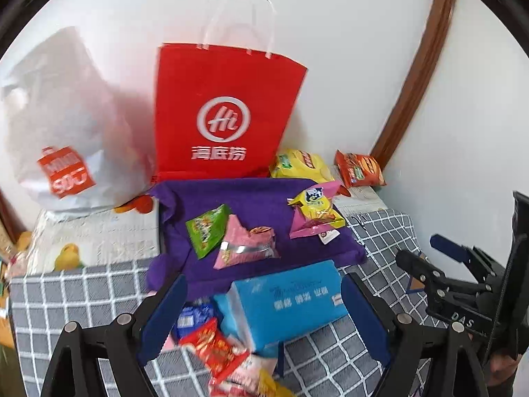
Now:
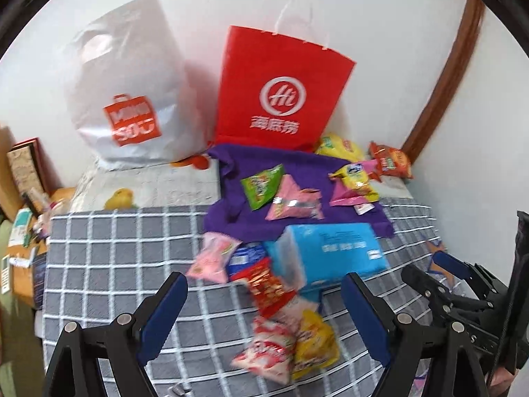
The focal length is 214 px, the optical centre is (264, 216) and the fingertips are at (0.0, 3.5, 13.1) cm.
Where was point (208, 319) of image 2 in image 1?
[164, 383]
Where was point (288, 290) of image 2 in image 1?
[240, 353]
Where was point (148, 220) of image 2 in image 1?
[93, 281]
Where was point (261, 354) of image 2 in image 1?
out of view
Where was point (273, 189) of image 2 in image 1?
[219, 232]
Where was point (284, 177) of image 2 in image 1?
[230, 218]
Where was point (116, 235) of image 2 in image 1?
[67, 298]
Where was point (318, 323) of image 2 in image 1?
[273, 388]
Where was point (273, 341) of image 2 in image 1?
out of view
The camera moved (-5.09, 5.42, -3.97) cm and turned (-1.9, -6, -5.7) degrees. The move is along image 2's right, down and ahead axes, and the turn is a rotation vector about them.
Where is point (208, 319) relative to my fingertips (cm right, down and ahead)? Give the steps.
In image 1: (164, 383)
Lens distortion: too large to triangulate
Depth by eye ≈ 23.3 cm
Right of the camera ≈ -6.8 cm
Down from the camera ≈ 12.6 cm
Offset = (right, down, depth) − fingertips = (-6.8, 12.6, 23.3) − (0.0, 3.5, 13.1) = (-6.8, 9.1, 10.2) cm
Between the fingers? no
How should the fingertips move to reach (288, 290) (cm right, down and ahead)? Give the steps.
In image 1: (240, 353)
Lens distortion: too large to triangulate
Depth by eye ≈ 25.5 cm
Right of the camera ≈ 3.0 cm
Down from the camera ≈ 9.2 cm
Offset = (right, down, depth) − fingertips = (3.0, 9.2, 25.5) − (0.0, 3.5, 13.1) = (3.0, 5.7, 12.4) cm
Between the fingers? no
